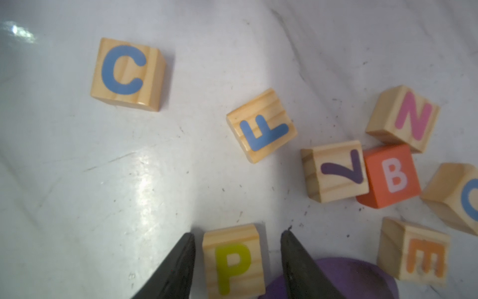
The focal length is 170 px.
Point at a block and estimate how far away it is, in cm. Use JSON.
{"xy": [261, 125], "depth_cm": 9.1}
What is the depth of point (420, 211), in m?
0.114
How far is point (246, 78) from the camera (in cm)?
10.6
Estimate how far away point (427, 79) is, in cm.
12.0
